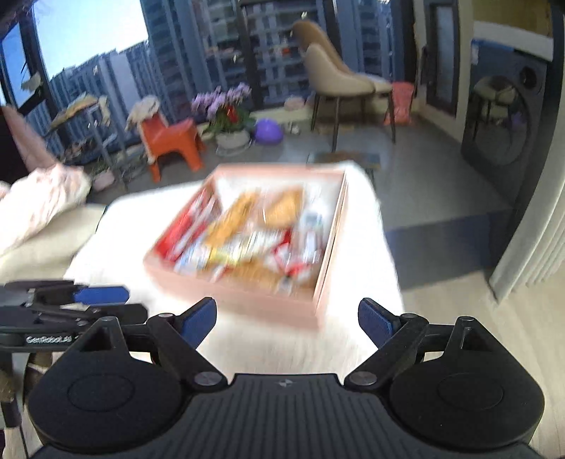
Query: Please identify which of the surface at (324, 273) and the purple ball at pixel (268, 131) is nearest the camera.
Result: The surface at (324, 273).
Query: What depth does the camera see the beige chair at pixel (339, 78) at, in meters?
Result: Roughly 1.276 meters.
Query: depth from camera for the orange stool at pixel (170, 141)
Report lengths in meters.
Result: Roughly 1.620 meters.
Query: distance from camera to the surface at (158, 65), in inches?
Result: Roughly 67.4 inches.
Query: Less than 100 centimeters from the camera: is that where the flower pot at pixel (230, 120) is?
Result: No.
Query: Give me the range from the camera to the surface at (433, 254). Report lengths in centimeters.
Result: Roughly 90.7 centimeters.
